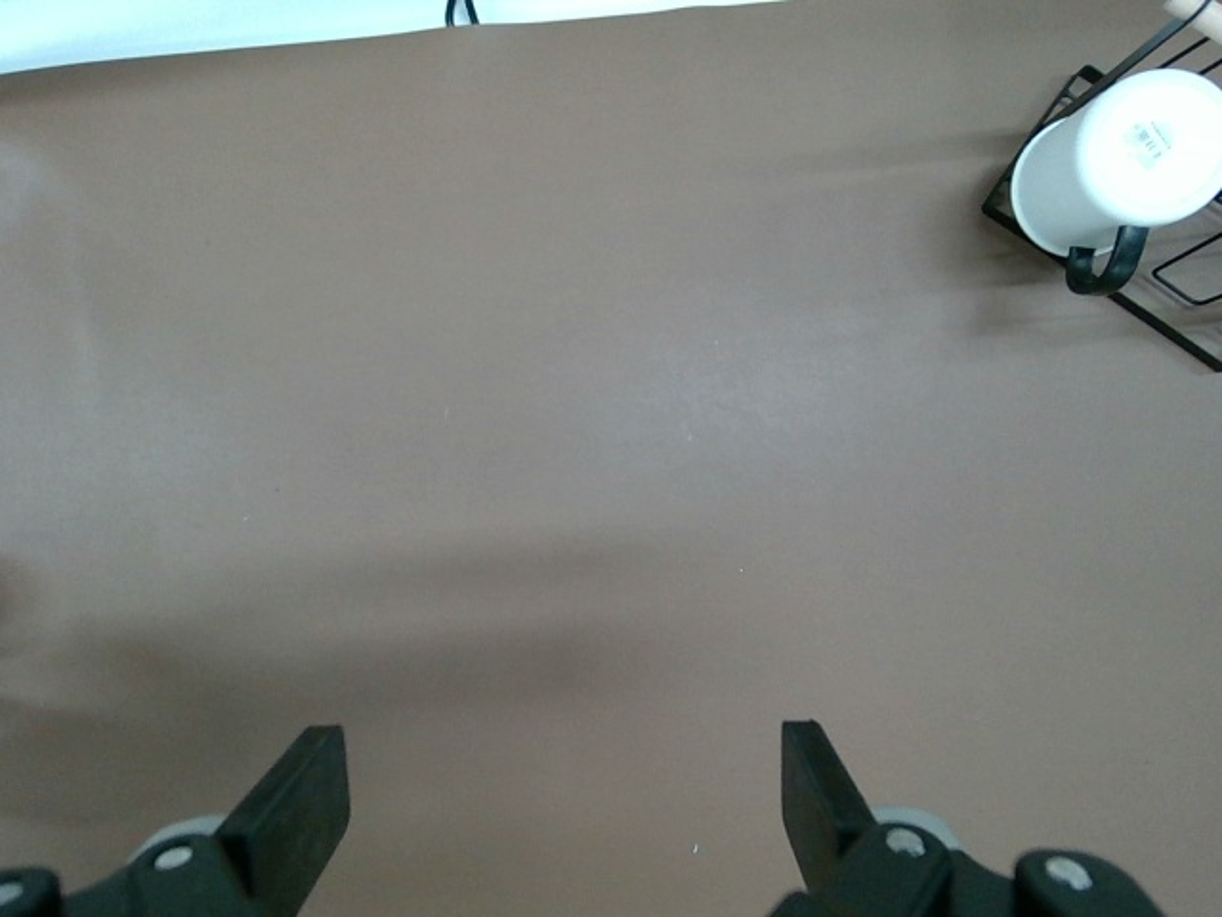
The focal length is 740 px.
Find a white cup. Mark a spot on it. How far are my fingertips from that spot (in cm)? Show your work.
Where the fingertips would meet: at (567, 730), depth ≈ 16.4 cm
White cup: at (1135, 157), depth ≈ 41.7 cm
Ahead = object depth − fingertip depth = 41.7 − 16.4 = 25.3 cm
Right of the fingertips ≈ 30.7 cm
Down from the fingertips ≈ -23.3 cm
Total distance = √(ahead² + right² + down²) = √(25.3² + 30.7² + (-23.3)²) = 46.1 cm
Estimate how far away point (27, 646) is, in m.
0.601
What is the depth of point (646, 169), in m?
0.580
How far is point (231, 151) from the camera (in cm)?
59.6
